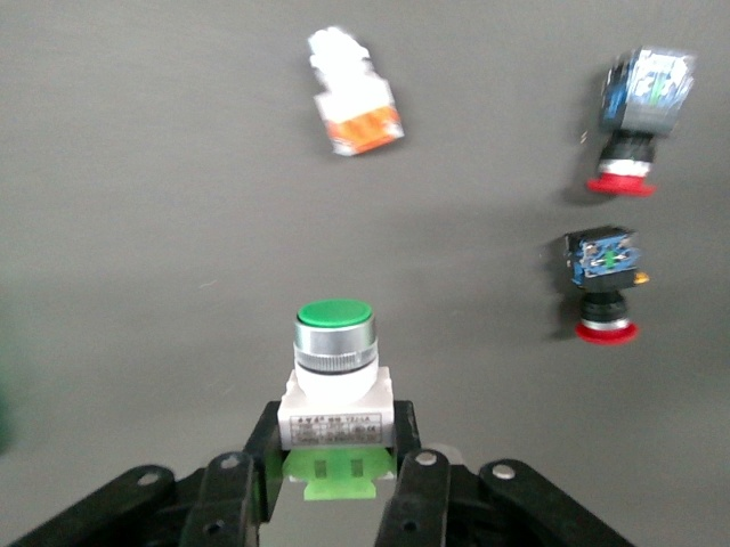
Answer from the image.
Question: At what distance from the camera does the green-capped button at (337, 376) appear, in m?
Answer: Approximately 0.14 m

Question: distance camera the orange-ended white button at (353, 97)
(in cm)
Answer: Approximately 25 cm

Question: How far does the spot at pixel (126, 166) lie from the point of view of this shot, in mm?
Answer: Approximately 285 mm

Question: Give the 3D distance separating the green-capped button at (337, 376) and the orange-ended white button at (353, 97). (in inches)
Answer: Approximately 7 in

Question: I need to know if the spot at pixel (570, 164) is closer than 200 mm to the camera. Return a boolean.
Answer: False

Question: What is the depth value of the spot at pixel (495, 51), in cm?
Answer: Approximately 27 cm

